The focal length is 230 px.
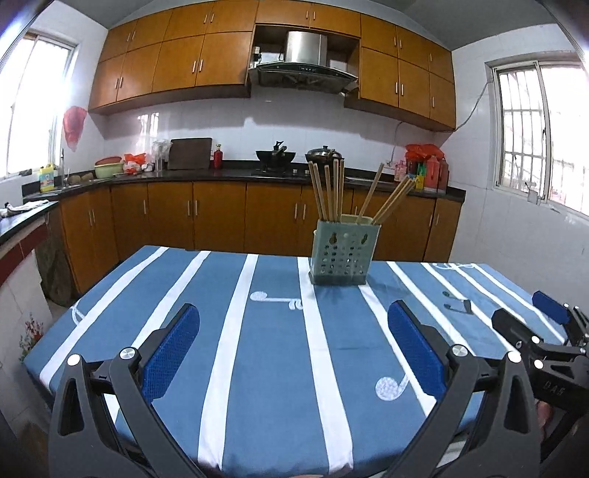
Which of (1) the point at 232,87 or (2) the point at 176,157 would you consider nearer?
(1) the point at 232,87

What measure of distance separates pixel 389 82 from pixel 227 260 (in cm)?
195.2

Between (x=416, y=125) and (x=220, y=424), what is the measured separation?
2.679m

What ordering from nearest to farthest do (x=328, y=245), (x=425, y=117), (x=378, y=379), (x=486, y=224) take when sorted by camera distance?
(x=378, y=379) → (x=328, y=245) → (x=486, y=224) → (x=425, y=117)

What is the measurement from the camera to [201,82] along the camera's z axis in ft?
4.428

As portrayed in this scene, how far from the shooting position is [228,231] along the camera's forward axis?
156.8 centimetres

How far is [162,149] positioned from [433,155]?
8.345ft

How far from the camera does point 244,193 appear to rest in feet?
4.898

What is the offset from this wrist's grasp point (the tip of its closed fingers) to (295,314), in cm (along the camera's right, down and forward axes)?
(0.3, 9.6, 25.1)

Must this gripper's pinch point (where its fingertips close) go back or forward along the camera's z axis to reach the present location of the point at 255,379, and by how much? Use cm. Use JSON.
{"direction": "forward", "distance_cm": 11.1}

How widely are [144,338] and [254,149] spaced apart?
1.919 meters

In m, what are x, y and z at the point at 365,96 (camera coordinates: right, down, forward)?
(0.587, -1.167, 1.526)

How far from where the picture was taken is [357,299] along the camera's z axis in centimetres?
43.6

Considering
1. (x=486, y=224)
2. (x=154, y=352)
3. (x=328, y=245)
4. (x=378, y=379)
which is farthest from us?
(x=486, y=224)

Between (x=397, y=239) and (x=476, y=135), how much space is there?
1294mm

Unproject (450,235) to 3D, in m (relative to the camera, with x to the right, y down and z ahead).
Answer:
(1.499, -0.029, 1.801)

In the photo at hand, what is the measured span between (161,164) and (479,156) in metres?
2.905

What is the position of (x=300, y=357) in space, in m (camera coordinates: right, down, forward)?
(0.009, 0.165, 0.285)

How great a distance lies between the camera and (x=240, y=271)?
0.507 m

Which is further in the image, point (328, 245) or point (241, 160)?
point (241, 160)

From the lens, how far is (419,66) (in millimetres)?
1423

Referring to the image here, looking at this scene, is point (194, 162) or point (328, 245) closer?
point (328, 245)

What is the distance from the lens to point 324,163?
1675mm

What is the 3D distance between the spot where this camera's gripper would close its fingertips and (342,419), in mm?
187

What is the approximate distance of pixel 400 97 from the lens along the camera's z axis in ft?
5.053

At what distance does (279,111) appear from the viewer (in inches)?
72.17

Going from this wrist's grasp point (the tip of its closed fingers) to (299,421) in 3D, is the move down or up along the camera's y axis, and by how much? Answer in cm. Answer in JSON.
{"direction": "down", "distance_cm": 16.4}
